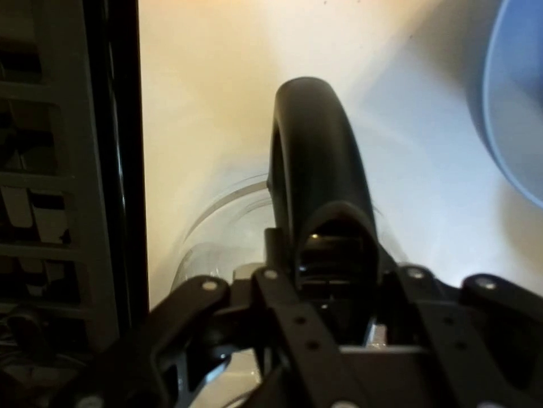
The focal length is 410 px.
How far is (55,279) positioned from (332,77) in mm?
241

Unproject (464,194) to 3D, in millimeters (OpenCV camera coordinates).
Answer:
(122, -6, 274)

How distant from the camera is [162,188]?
0.865 feet

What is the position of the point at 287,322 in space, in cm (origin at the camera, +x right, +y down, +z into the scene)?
(0.4, 2.7, 9.6)

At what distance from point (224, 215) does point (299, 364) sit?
198 millimetres

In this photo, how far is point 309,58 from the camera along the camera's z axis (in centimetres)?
22.7

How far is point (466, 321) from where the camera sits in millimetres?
100

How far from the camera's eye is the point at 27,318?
25.3cm

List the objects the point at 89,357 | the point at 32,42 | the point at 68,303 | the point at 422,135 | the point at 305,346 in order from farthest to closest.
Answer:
the point at 89,357 > the point at 68,303 > the point at 422,135 > the point at 32,42 > the point at 305,346

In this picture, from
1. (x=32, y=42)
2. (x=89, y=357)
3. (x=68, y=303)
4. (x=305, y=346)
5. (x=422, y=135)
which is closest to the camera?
(x=305, y=346)

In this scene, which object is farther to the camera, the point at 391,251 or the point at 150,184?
the point at 391,251

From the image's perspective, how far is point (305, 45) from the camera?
0.223m

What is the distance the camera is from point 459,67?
0.232 m

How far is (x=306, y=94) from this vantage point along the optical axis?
176mm

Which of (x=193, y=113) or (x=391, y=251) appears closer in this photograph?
(x=193, y=113)

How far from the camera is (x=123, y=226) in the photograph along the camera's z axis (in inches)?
10.63

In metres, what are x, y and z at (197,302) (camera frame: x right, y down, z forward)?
(-0.020, 0.026, 0.109)

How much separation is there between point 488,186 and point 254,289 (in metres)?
0.210

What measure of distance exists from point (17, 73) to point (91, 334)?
17.7cm

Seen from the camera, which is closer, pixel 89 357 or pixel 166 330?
pixel 166 330

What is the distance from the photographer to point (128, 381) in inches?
3.25

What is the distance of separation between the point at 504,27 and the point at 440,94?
0.137 ft
